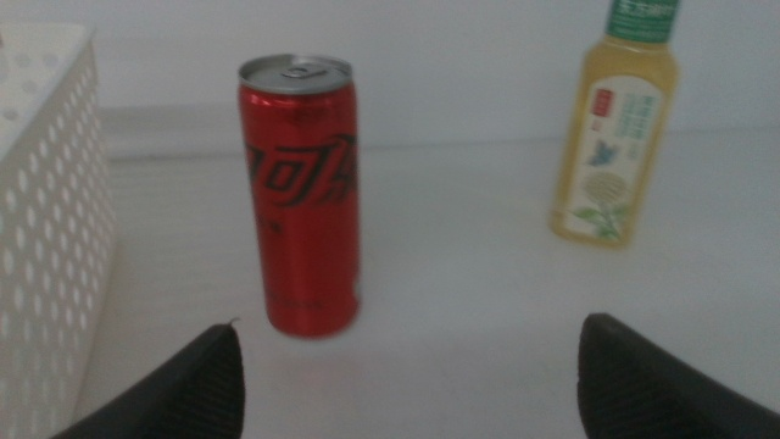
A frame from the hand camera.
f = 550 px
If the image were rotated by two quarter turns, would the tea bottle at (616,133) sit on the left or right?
Left.
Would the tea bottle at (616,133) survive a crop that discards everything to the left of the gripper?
Yes.
